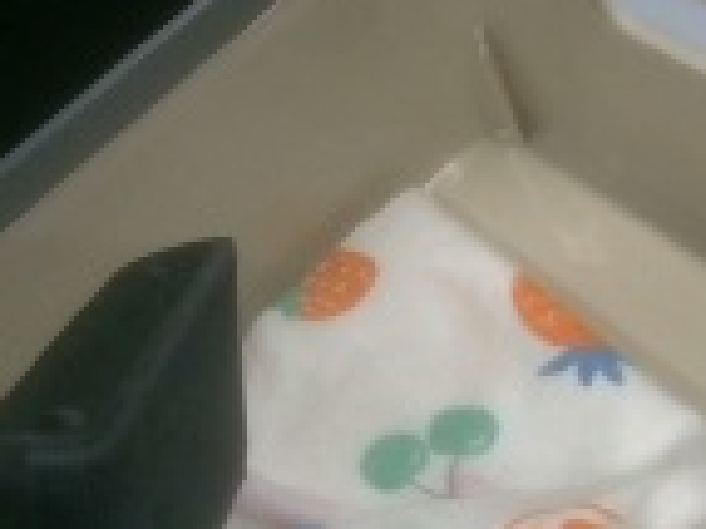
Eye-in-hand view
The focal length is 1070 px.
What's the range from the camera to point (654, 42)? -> about 23.3 centimetres
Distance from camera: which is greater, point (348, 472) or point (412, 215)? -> point (412, 215)
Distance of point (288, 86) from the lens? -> about 26.6 centimetres
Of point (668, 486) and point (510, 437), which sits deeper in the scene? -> point (510, 437)
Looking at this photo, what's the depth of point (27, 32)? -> about 96.4 centimetres
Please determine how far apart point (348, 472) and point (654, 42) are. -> about 11.9 centimetres
